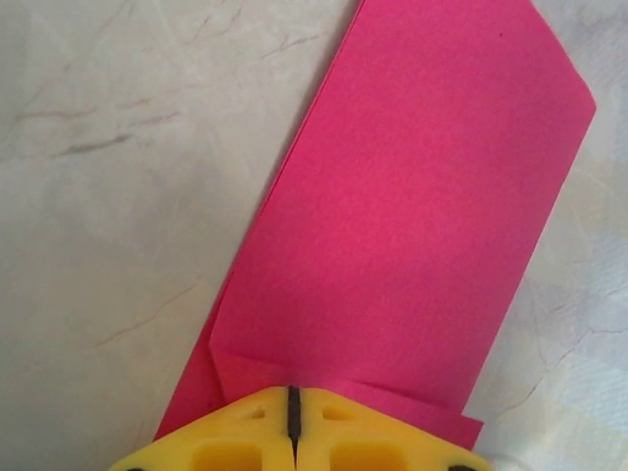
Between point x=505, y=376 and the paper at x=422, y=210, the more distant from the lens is point x=505, y=376.
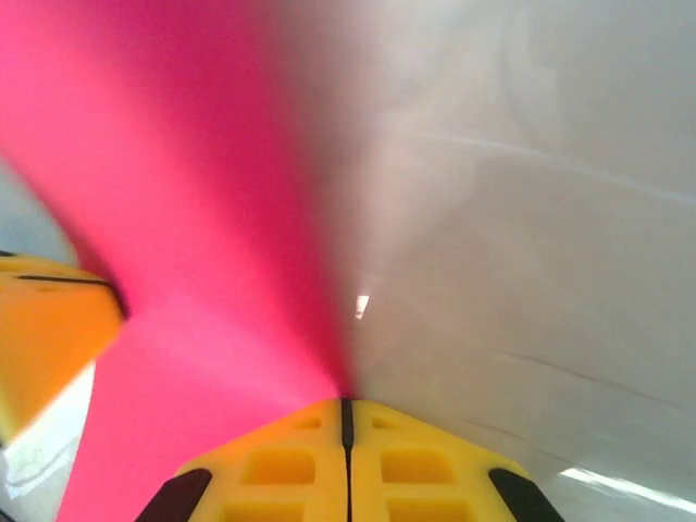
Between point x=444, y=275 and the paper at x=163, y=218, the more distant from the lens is the paper at x=163, y=218.
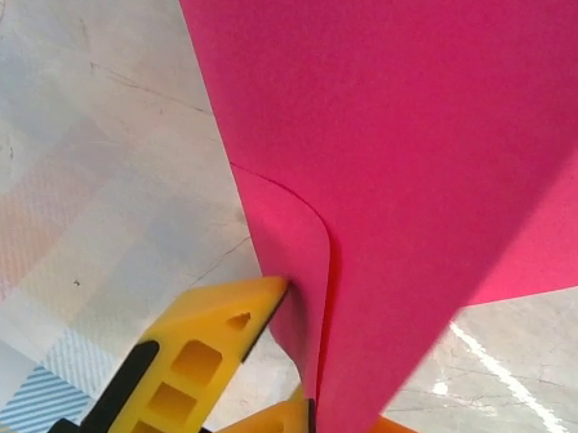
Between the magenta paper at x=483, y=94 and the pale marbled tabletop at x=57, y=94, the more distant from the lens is the pale marbled tabletop.
